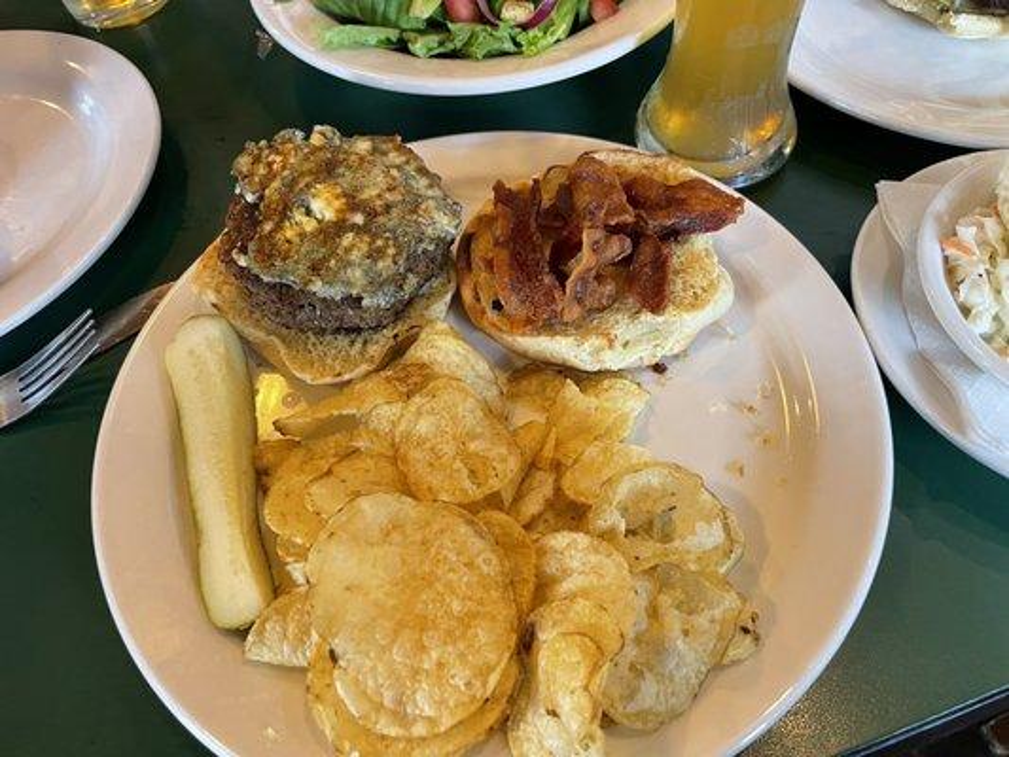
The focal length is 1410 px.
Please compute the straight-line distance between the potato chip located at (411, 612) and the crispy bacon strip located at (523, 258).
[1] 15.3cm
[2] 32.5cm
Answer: [1] 15.3cm
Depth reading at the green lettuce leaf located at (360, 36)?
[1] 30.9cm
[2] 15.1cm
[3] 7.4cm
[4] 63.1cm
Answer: [4] 63.1cm
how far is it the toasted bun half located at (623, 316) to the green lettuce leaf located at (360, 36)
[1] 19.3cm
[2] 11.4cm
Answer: [1] 19.3cm
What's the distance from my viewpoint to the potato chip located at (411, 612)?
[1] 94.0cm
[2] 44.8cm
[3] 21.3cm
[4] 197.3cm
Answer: [2] 44.8cm
